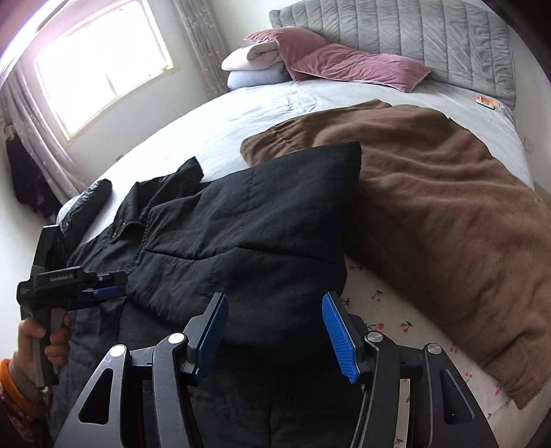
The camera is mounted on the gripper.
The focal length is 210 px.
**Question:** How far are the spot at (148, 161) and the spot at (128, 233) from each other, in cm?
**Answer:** Just about 48.0 cm.

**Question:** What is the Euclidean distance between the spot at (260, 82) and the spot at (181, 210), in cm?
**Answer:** ~117.6 cm

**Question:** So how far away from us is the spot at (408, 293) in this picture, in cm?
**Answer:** Estimated at 15.4 cm.

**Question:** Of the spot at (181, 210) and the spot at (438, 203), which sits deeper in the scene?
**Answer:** The spot at (181, 210), by depth.

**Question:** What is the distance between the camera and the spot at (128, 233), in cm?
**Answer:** I'd say 30.5 cm.

